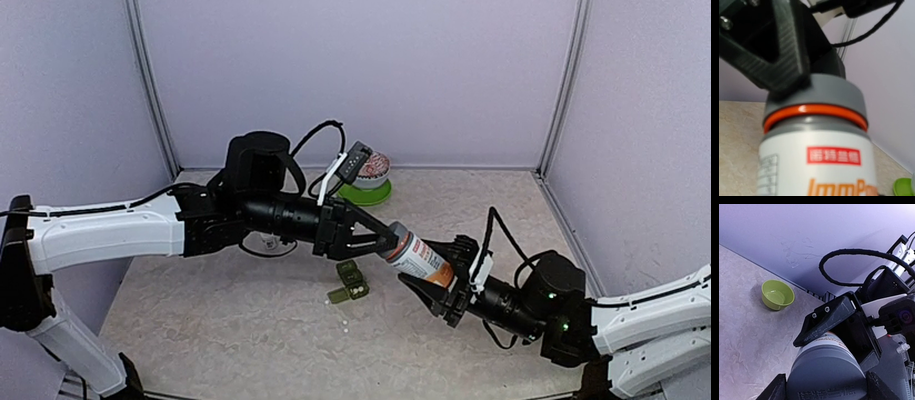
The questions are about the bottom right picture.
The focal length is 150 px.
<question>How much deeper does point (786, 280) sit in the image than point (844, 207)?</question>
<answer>16.7 cm.</answer>
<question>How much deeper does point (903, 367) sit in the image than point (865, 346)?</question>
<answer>46.6 cm.</answer>
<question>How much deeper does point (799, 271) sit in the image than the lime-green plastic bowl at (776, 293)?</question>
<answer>16.7 cm.</answer>
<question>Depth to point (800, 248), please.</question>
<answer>62.3 cm.</answer>
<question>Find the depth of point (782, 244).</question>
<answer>61.8 cm.</answer>
